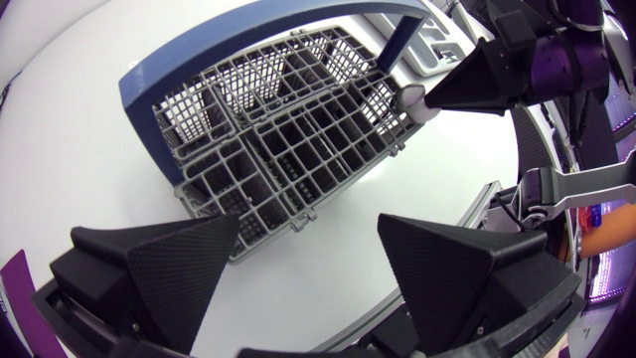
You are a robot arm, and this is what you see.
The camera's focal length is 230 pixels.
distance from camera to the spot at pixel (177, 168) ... 0.114 m
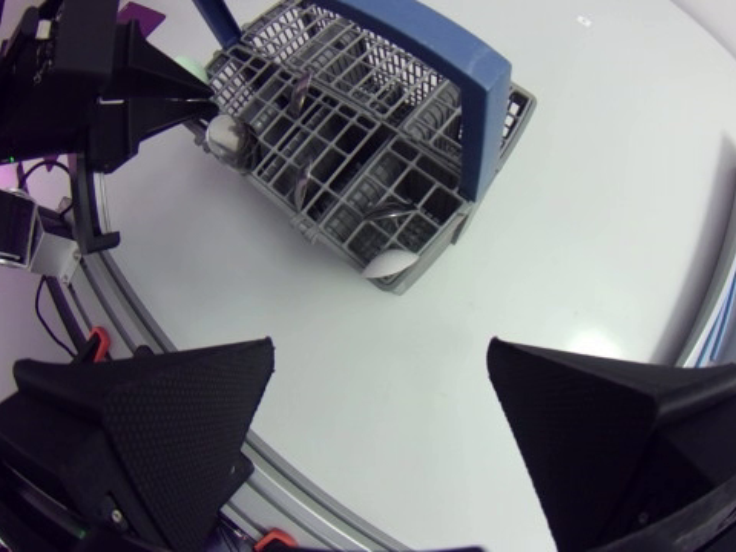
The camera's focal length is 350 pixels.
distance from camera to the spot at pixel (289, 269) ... 0.311 m
